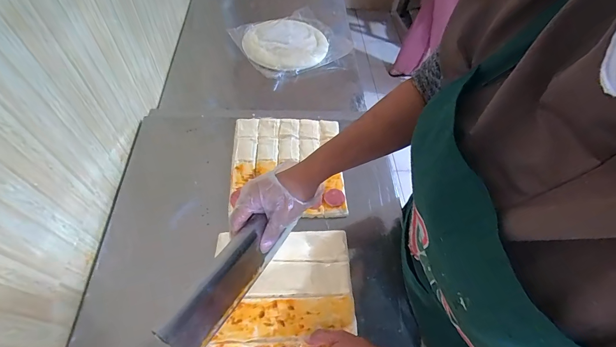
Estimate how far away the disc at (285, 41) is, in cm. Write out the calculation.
Opposite edges: (241, 45), (328, 45)
Actual size ≈ 29.7 cm
Size in pixels = 328 - 241 = 87 px
Focal length ≈ 300 px
Distance from the camera = focal length · actual size / size in pixels = 300 · 29.7 / 87 = 102.4 cm
